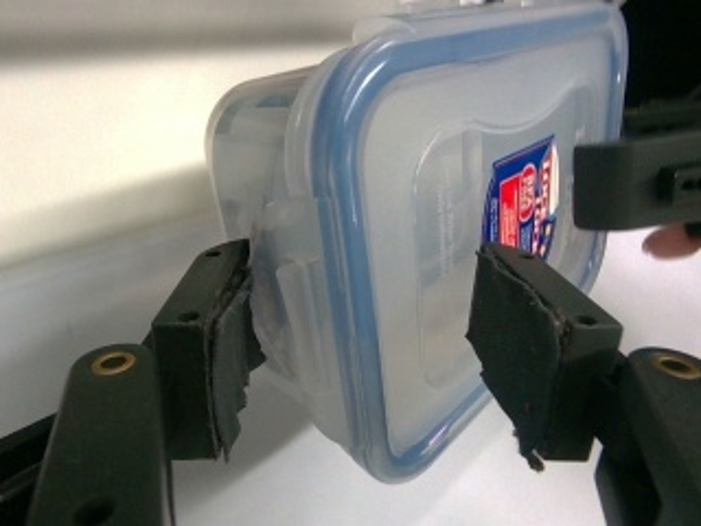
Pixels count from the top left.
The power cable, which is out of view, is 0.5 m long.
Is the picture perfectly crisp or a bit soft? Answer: A bit soft and grainy
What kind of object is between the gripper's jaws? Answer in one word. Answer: Container
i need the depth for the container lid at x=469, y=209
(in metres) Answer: 0.106 m
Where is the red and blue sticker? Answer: On the container's lid
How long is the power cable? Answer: The power cable is 0.5 m long.
